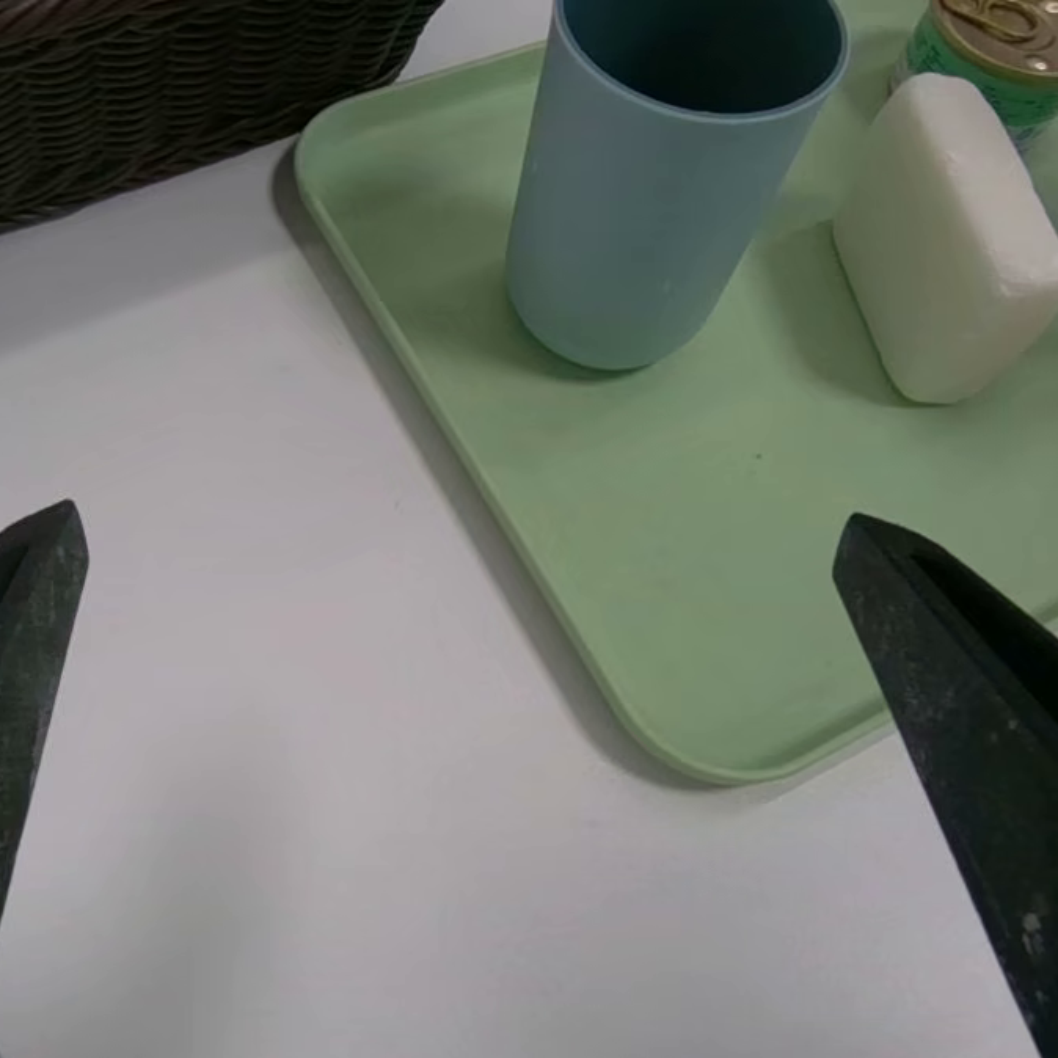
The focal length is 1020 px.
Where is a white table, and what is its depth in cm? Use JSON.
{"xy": [255, 784], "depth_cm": 26.1}
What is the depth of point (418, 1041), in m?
0.236
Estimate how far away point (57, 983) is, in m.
0.238
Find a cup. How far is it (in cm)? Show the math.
Position in the image: (656, 189)
Edges: (526, 149), (776, 197)
Apparent span = sqrt((776 - 526)**2 + (197 - 149)**2) = 255 px
Physical span ~ 6.6 cm
Depth = focal length * physical span / apparent span = 1020 * 6.6 / 255 = 26.4 cm
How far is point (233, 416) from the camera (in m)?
0.311
